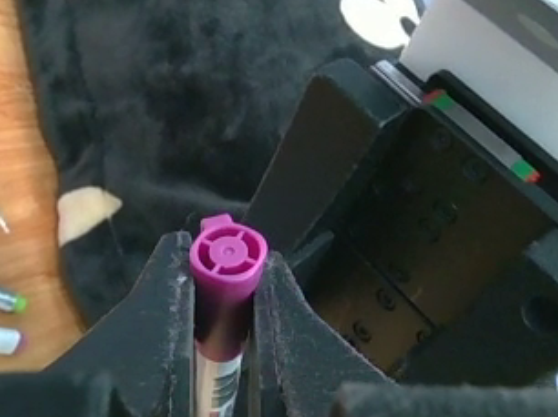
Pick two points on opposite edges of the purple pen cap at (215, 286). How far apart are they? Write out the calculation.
Physical span ≈ 1.0 cm
Opposite edges: (194, 281), (252, 295)
Apparent span = √((252 − 194)² + (295 − 281)²) = 60 px
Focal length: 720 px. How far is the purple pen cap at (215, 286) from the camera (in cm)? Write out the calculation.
Distance from the camera = focal length × physical span / apparent span = 720 × 1.0 / 60 = 12.0 cm
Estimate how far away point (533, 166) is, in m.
0.15
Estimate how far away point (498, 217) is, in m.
0.15
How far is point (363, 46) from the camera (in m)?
0.45
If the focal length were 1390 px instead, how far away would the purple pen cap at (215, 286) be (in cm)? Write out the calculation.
Distance from the camera = focal length × physical span / apparent span = 1390 × 1.0 / 60 = 23.2 cm
